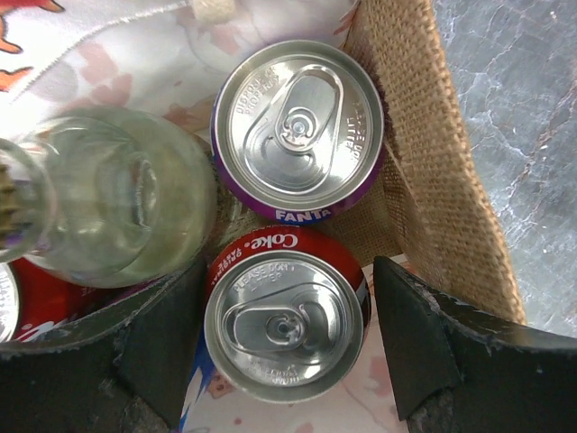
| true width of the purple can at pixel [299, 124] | 0.054m |
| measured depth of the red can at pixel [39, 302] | 0.126m |
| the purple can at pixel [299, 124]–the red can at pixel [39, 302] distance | 0.113m |
